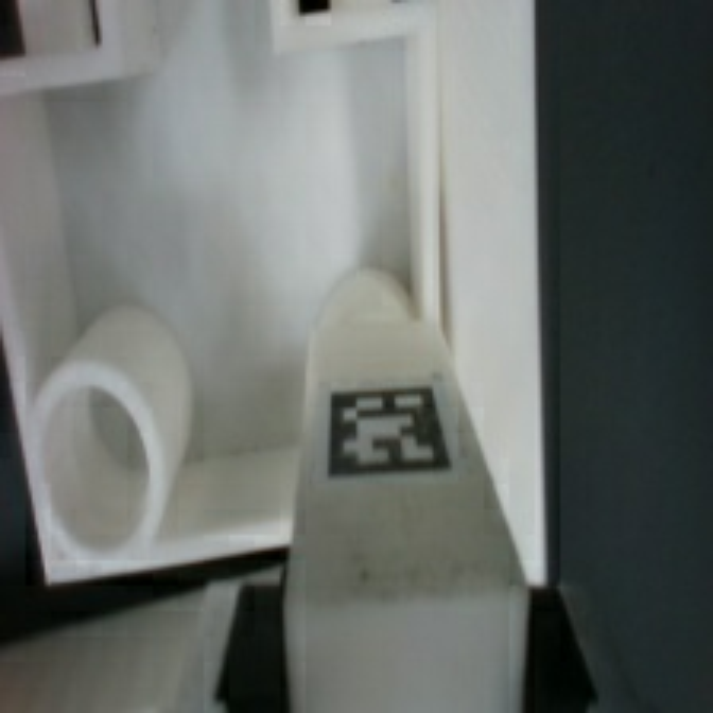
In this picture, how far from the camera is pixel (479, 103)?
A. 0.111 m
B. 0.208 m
A
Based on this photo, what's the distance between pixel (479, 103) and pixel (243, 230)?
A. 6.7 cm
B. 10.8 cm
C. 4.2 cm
A
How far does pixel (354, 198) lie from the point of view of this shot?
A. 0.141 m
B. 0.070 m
A
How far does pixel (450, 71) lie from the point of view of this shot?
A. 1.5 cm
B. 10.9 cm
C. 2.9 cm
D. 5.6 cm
B
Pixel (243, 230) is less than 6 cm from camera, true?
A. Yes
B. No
B
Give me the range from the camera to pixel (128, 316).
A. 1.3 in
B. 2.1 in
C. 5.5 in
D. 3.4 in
C
